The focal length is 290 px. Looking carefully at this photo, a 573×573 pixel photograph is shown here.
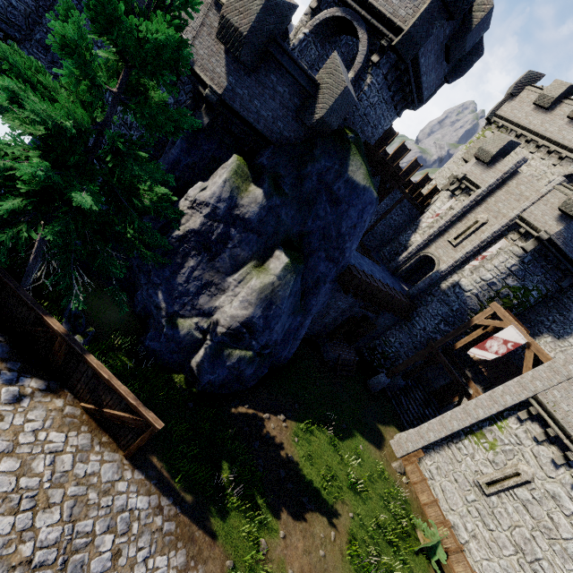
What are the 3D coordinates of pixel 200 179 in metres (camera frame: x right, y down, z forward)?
(-3.52, -4.36, 11.68)

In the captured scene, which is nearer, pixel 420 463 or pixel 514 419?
pixel 514 419

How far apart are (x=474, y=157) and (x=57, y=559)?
92.2 ft

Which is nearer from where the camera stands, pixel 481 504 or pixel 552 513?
pixel 552 513

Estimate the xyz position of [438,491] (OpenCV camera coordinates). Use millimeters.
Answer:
(8417, 11347, 15891)

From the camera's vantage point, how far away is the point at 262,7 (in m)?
8.34

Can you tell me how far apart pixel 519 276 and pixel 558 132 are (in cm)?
1238

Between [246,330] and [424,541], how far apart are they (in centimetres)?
1397

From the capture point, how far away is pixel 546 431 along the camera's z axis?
43.6 feet

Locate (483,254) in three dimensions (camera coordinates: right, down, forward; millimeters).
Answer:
(13086, -2116, 19078)

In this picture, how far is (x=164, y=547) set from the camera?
7309 millimetres

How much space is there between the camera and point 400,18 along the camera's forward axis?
10.8 m

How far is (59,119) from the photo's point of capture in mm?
5469

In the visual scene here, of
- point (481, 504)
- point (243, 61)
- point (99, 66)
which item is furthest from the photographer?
point (481, 504)

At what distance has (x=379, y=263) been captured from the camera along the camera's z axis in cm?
2214

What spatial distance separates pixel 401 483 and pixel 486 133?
28.6m

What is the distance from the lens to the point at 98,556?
621cm

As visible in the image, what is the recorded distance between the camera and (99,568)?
20.2 feet

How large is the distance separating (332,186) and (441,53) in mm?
7613

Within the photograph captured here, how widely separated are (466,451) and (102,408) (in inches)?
691

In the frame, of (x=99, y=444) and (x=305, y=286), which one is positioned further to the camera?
(x=305, y=286)

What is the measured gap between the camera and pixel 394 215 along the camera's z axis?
77.2 ft

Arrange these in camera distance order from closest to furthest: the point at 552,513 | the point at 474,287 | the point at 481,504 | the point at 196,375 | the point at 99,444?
the point at 99,444
the point at 196,375
the point at 552,513
the point at 481,504
the point at 474,287
